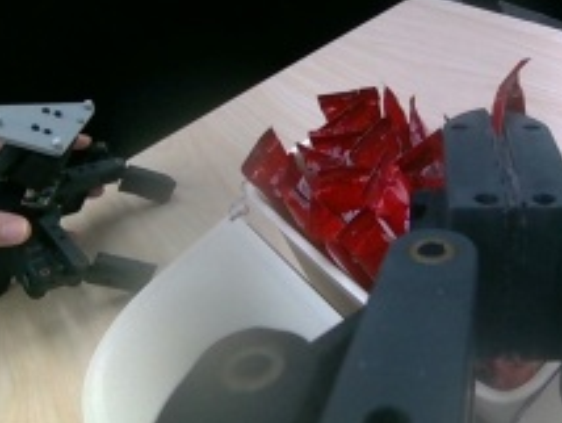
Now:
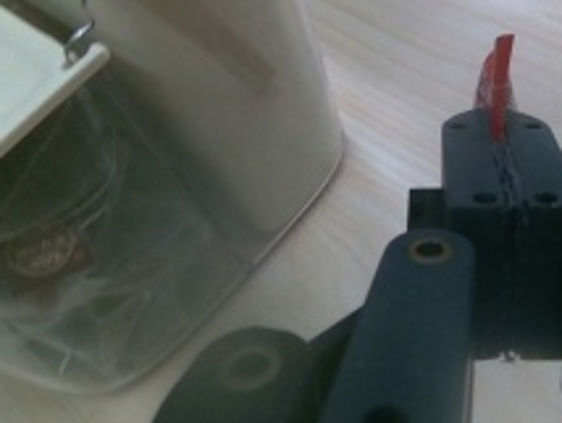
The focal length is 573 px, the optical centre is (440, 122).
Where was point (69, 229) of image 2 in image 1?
out of view
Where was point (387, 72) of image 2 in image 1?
out of view
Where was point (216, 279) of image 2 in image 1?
out of view
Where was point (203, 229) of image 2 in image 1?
out of view
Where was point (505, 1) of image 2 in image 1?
out of view
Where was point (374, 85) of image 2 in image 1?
out of view
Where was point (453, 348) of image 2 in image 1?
on the gripper
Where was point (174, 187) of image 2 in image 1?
out of view
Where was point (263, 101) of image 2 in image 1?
out of view
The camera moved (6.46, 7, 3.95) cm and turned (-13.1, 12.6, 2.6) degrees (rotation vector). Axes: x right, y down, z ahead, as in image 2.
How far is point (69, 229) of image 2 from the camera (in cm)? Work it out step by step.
Same point in image 1: out of view, so can't triangulate
Depth by eye ~ 15.5 cm
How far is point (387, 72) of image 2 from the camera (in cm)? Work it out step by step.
Same point in image 1: out of view, so can't triangulate
Depth by eye ~ 29.2 cm
